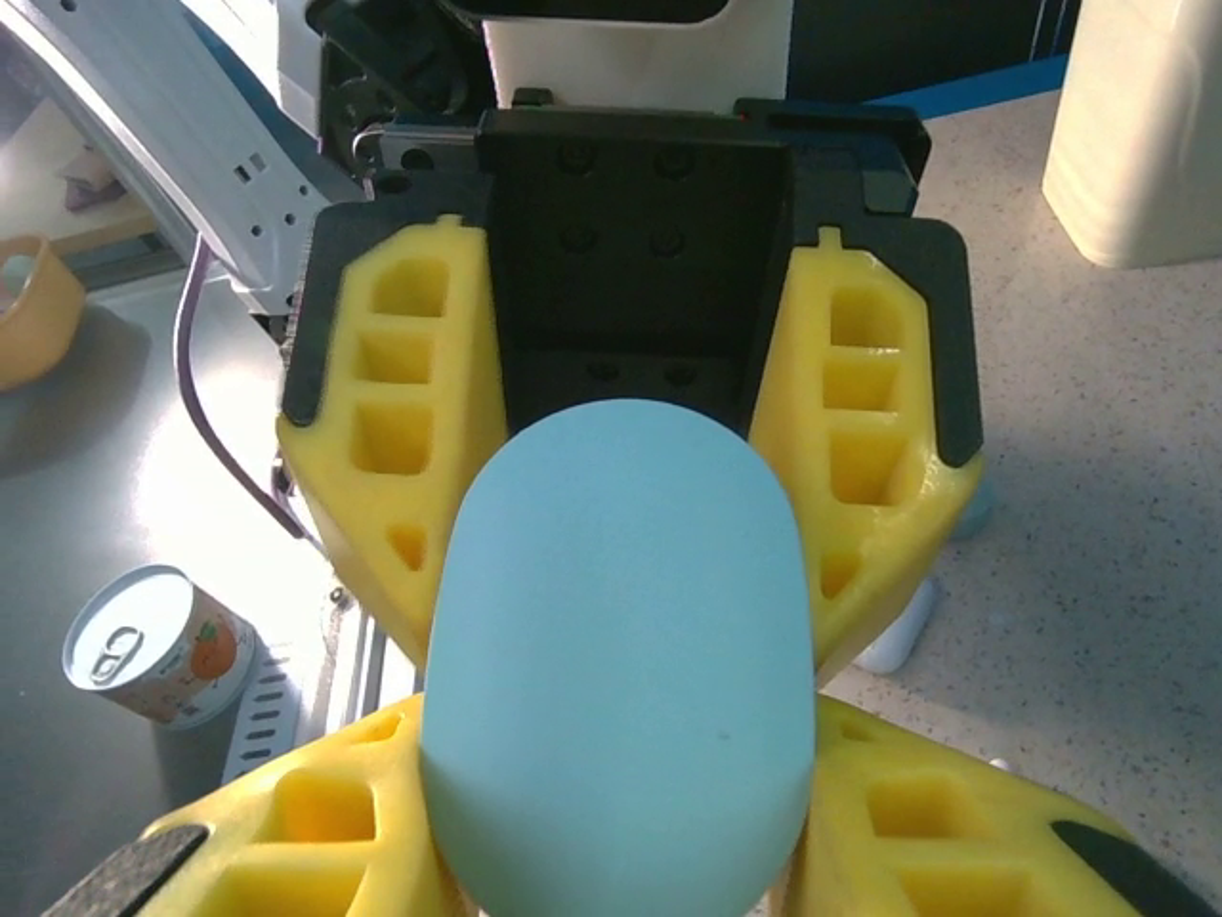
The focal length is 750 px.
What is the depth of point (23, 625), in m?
0.514
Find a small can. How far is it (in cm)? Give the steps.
Position in the image: (155, 644)
Endpoints: (82, 609), (245, 680)
Size in pixels = √((245 − 82)² + (680 − 609)²) = 178 px
Physical size ≈ 9.7 cm
Distance = focal length × physical size / size in pixels = 750 × 9.7 / 178 = 40.9 cm
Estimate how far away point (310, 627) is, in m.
0.457
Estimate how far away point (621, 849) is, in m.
0.067
